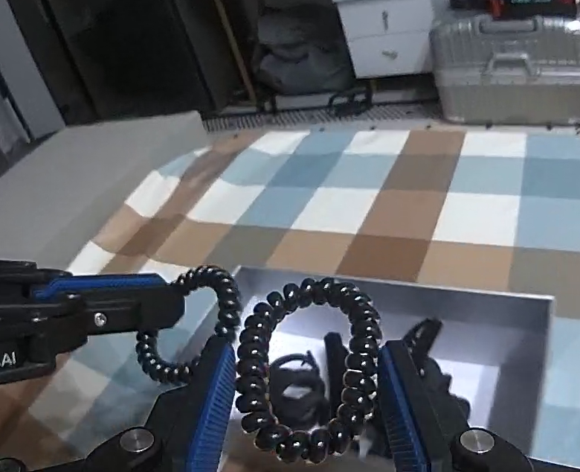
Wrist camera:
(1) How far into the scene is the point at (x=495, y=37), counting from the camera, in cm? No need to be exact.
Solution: 107 cm or so.
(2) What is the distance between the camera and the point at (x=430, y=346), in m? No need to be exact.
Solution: That's 0.20 m.
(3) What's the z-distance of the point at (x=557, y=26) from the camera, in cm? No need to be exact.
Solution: 96 cm, roughly.
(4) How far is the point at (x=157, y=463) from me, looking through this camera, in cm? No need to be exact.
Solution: Estimated at 8 cm.
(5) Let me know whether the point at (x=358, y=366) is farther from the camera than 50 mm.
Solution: Yes.
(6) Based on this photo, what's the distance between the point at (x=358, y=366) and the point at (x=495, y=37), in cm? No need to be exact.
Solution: Close to 123 cm.
